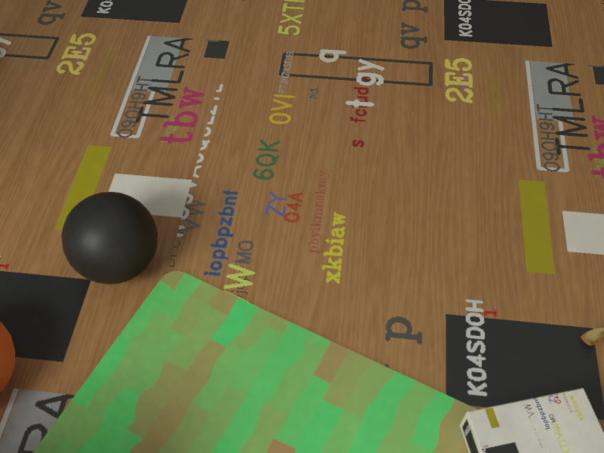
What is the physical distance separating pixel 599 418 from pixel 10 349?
38.6 cm

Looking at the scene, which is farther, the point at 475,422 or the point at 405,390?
the point at 405,390

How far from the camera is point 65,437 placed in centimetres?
43.3

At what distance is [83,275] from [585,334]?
0.352 m

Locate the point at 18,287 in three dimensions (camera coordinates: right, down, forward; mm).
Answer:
(-212, 45, 500)

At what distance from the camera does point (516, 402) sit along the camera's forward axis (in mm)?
414

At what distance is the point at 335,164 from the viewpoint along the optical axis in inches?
22.18

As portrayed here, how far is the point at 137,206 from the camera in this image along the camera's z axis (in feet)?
1.552

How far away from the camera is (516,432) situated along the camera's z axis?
40.4 cm

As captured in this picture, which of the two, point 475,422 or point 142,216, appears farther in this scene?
point 142,216

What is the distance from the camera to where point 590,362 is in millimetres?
458

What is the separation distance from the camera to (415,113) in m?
0.596

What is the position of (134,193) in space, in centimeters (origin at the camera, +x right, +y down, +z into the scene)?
(-13.7, -2.7, 54.9)

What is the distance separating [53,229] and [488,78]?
15.92 inches

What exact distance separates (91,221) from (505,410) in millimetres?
294

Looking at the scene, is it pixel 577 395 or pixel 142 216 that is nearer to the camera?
pixel 577 395

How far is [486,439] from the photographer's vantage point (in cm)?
40.2

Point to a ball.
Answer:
[109, 238]
